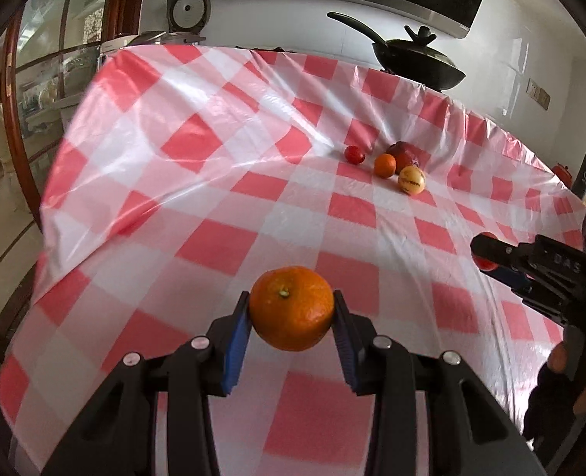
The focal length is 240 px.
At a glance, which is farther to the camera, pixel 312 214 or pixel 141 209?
pixel 312 214

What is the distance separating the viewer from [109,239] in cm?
17.5

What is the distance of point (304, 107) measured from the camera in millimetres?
381

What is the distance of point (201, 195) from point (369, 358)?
233 millimetres

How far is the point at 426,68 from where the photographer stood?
1.408ft

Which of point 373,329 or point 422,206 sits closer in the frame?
point 373,329

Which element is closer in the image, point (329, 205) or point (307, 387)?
point (307, 387)

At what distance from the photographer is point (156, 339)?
124 mm

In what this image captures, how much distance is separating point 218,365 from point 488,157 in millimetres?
529

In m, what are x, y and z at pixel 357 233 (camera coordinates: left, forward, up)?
(-0.065, 0.235, 0.004)

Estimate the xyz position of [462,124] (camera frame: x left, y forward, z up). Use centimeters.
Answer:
(-30.6, 31.1, 20.6)

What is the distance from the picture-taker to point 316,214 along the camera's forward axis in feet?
0.820

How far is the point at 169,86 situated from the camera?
0.583 feet

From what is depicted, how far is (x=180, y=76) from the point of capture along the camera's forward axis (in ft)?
0.604

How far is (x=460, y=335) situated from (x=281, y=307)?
0.168 meters

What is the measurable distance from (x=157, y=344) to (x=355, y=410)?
5.08 inches

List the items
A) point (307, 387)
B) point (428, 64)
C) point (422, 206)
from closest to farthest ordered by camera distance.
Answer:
1. point (307, 387)
2. point (422, 206)
3. point (428, 64)

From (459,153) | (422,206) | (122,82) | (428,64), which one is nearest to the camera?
(122,82)

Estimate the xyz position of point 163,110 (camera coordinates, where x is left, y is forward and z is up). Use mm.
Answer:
(128, 186, 128)

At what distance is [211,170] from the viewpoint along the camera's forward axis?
26.2 centimetres

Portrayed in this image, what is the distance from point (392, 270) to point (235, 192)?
0.602ft

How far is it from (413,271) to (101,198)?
0.973ft

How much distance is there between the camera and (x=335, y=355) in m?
0.138
